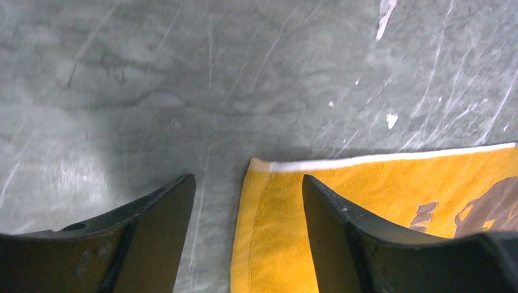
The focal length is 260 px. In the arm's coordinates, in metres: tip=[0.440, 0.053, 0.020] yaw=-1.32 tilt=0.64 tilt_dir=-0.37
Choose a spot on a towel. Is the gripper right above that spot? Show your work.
Towel: at (443, 192)
Where the gripper would land: (238, 167)
Offset right in the picture ≈ 0.229 m
Offset up in the picture ≈ -0.073 m
Picture right, in the arm's axes = (cos(yaw), sin(yaw)) = (cos(-1.32), sin(-1.32)) = (0.248, -0.969)
Picture up, in the arm's axes = (-sin(yaw), cos(yaw)) = (0.969, 0.248)
Move = offset right * picture right + offset up * picture up = 0.229 * (0.248, -0.969) + (-0.073) * (0.969, 0.248) = (-0.014, -0.240) m
Target = tip + move = (0.440, 0.053) + (-0.014, -0.240) = (0.426, -0.187) m
Length of the move = sqrt((-0.014)^2 + (-0.240)^2) = 0.240 m
Lined up (within 0.02 m)? 0.240 >= 0.02, so no
